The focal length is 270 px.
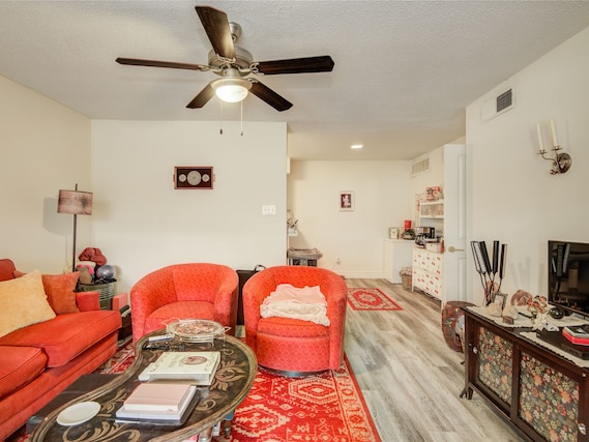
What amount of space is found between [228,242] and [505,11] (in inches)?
123

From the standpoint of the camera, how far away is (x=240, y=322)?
317 centimetres

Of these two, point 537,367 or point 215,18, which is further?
point 537,367

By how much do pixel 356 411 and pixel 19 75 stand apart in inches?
150

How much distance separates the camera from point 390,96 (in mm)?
2757

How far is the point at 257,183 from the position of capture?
11.3 ft

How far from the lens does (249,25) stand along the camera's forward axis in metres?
1.69

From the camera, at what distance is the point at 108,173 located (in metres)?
3.33

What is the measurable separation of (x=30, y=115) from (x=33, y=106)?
0.11 meters

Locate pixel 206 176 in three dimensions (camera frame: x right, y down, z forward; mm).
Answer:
(-1124, -562, 3395)

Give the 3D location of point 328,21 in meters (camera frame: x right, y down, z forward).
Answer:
(0.20, -1.22, 1.67)

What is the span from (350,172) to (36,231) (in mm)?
5080

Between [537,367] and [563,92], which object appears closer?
[537,367]

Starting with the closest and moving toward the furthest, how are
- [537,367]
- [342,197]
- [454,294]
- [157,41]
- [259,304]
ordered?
[537,367] < [157,41] < [259,304] < [454,294] < [342,197]

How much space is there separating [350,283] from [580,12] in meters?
4.49

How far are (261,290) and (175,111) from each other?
226 cm

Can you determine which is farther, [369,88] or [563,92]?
[369,88]

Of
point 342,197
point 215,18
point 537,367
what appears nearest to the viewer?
point 215,18

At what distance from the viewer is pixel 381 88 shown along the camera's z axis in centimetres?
257

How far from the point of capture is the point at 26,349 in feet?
5.16

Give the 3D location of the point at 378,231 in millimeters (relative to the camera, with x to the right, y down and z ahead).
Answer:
(1753, 222, 5854)

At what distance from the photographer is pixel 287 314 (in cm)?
226

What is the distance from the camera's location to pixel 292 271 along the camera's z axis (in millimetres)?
2840
